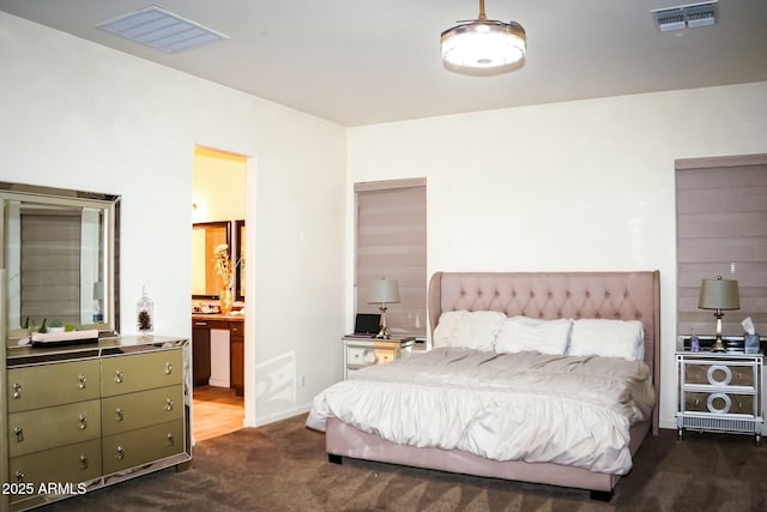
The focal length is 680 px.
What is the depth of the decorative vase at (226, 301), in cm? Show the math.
Opposite edges: (226, 288), (226, 314)
Physical size ≈ 28.6 cm
Size in pixels = 314 - 288 = 26 px
Distance from the camera = focal length * physical size / size in pixels = 680 * 28.6 / 26 = 748.0 cm
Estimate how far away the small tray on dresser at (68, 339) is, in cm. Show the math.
Opposite edges: (29, 340), (98, 336)
Physical size ≈ 40.3 cm
Size in pixels = sqrt((98 - 29)^2 + (340 - 336)^2) = 69 px
Distance from the camera = focal length * physical size / size in pixels = 680 * 40.3 / 69 = 397.2 cm
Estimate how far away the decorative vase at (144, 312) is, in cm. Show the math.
Opposite edges: (145, 287), (145, 333)
Physical size ≈ 31.8 cm
Size in pixels = 333 - 287 = 46 px
Distance from the camera = focal length * physical size / size in pixels = 680 * 31.8 / 46 = 470.1 cm
